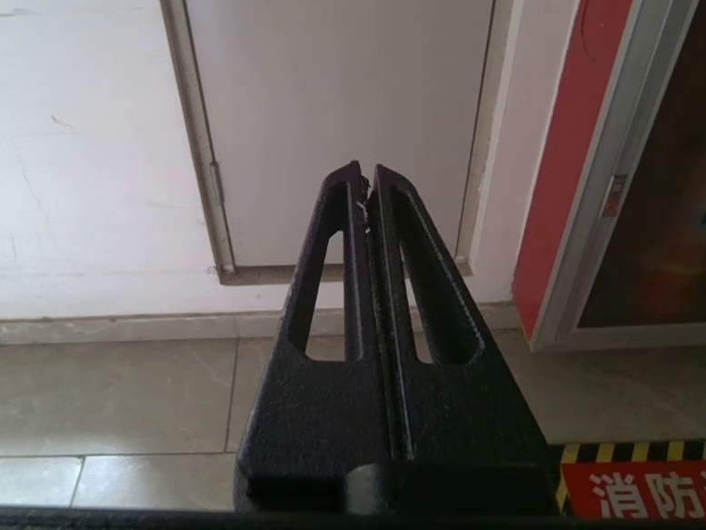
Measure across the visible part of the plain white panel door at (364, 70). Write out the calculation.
True size ≈ 50.0 cm
Endpoints: (198, 70), (482, 70)
Size in pixels = 482 − 198 = 284 px
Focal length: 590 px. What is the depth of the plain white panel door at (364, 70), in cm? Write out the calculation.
Depth = focal length × true size / size in pixels = 590 × 50.0 / 284 = 103.9 cm
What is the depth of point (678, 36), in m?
0.769
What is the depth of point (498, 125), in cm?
108.1
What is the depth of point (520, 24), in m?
0.950
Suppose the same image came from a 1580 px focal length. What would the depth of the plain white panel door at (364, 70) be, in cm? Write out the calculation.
Depth = focal length × true size / size in pixels = 1580 × 50.0 / 284 = 278.2 cm
